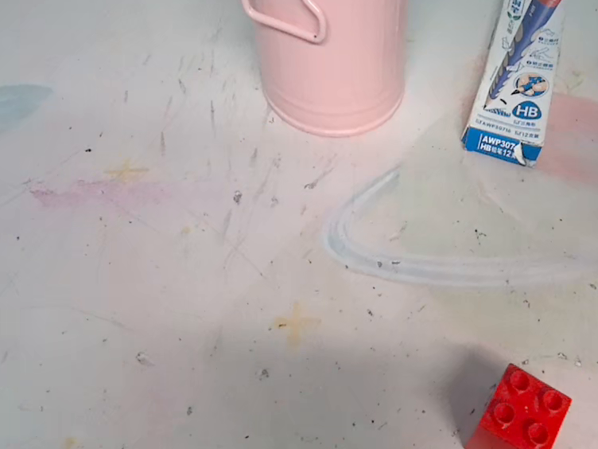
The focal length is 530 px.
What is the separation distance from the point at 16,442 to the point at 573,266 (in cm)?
29.5

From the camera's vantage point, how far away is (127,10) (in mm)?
444

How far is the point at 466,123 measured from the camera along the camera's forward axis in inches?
13.98

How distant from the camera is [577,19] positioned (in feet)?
1.328

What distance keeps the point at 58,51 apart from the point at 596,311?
0.380 m

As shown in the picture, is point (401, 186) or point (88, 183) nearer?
point (401, 186)

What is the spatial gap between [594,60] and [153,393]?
0.360m

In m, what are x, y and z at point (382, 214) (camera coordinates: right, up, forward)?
(0.051, 0.005, 0.323)

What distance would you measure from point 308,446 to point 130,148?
0.207 m

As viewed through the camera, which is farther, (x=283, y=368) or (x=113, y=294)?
(x=113, y=294)

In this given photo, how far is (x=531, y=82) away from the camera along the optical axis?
1.145 feet

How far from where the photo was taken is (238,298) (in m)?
0.303

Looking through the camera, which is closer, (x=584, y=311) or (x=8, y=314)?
(x=584, y=311)

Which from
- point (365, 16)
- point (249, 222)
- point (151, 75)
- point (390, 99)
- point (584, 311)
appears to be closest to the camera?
point (584, 311)

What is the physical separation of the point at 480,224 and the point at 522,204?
0.104 ft

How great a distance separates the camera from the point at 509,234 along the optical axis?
0.998ft

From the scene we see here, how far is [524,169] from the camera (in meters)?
0.329

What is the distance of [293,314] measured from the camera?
0.294 meters

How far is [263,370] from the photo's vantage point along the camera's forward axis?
278mm

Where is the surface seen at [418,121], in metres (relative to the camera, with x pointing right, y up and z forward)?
(0.081, 0.063, 0.360)

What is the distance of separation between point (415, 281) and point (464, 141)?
10.2 centimetres

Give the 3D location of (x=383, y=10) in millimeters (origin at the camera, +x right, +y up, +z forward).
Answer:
(48, 105, 304)

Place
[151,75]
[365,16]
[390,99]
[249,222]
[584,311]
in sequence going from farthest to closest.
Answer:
[151,75], [390,99], [249,222], [365,16], [584,311]
